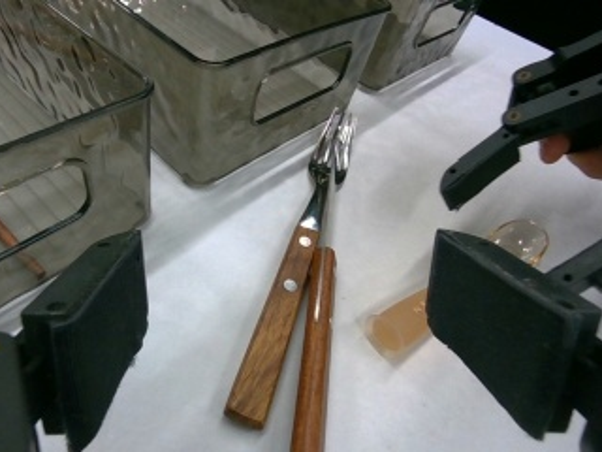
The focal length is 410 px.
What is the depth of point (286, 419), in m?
0.161
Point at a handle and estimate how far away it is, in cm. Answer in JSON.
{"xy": [254, 387], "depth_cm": 15.6}
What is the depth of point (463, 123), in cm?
32.6
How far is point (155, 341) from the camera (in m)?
0.171
